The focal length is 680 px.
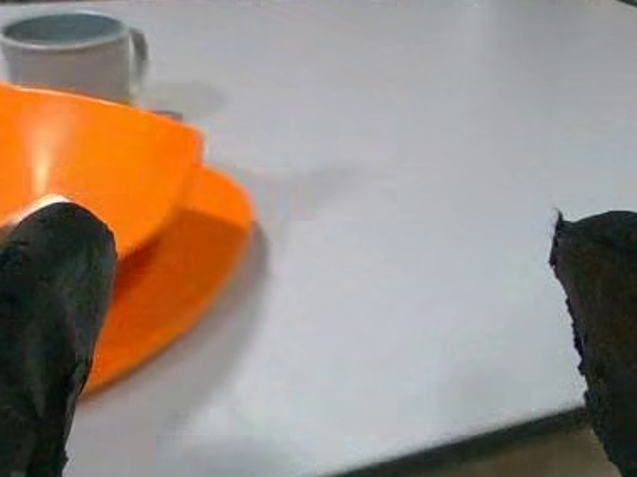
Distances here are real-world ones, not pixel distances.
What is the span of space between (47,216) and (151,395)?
18.9 centimetres

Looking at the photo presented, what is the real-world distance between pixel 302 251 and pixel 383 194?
80mm

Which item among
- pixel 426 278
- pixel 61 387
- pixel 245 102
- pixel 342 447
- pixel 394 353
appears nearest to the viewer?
pixel 61 387

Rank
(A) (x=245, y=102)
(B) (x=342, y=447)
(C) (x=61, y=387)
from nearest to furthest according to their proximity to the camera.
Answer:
(C) (x=61, y=387), (B) (x=342, y=447), (A) (x=245, y=102)

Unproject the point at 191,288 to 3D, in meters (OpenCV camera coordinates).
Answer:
(-0.056, 0.022, 0.299)

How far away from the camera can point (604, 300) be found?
0.291 ft

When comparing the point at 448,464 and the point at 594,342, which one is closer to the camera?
the point at 594,342

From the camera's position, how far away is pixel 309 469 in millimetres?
239

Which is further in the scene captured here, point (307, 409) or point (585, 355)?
point (307, 409)

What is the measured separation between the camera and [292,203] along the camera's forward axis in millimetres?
383

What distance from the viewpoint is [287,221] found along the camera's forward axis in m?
0.37

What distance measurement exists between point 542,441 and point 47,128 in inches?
10.71

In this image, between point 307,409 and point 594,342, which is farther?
point 307,409

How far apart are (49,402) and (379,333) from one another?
0.23 m

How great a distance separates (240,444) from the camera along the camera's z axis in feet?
0.81

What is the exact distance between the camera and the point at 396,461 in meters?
0.25

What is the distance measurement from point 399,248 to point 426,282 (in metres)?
0.03

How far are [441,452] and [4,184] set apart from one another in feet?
0.79

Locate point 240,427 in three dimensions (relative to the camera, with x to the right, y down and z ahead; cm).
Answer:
(-2.9, 6.9, 25.1)

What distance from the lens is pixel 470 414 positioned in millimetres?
263

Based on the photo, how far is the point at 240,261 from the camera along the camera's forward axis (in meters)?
0.33

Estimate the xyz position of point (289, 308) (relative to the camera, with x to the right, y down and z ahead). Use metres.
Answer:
(-0.013, 0.031, 0.306)

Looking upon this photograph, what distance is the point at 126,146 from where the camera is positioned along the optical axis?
32.9cm
